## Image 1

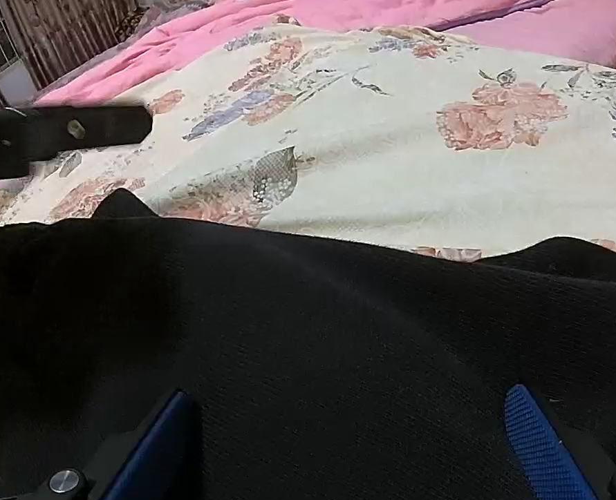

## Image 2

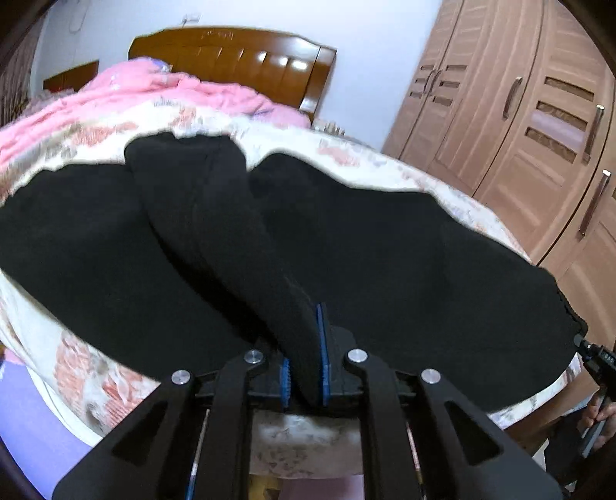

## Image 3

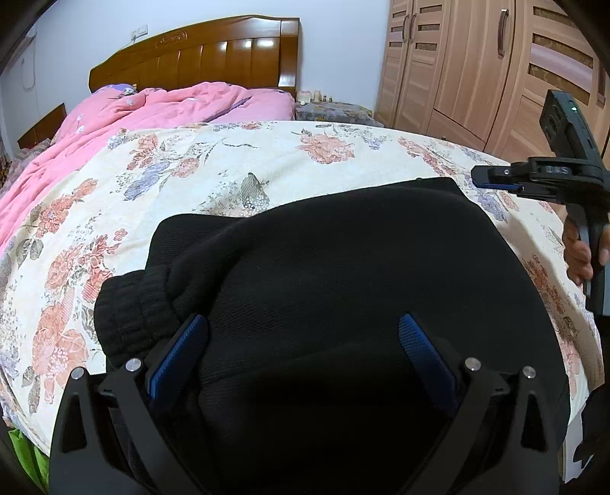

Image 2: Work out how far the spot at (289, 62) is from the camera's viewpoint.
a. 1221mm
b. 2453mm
a. 1221mm
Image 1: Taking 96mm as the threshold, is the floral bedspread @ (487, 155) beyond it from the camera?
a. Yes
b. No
a. Yes
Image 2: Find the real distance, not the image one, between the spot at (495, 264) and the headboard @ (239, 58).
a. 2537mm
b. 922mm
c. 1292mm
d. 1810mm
d. 1810mm
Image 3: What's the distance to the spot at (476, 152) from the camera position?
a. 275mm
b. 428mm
b. 428mm
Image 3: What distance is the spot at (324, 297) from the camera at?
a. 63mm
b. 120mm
b. 120mm
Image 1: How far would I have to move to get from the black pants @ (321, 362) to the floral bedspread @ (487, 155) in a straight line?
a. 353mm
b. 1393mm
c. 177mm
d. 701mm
c. 177mm
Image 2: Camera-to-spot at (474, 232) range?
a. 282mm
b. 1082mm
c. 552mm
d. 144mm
a. 282mm
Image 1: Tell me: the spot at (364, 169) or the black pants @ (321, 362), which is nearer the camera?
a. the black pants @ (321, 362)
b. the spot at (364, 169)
a. the black pants @ (321, 362)
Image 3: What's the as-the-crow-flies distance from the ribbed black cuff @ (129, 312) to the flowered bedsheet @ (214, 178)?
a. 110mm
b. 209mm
b. 209mm
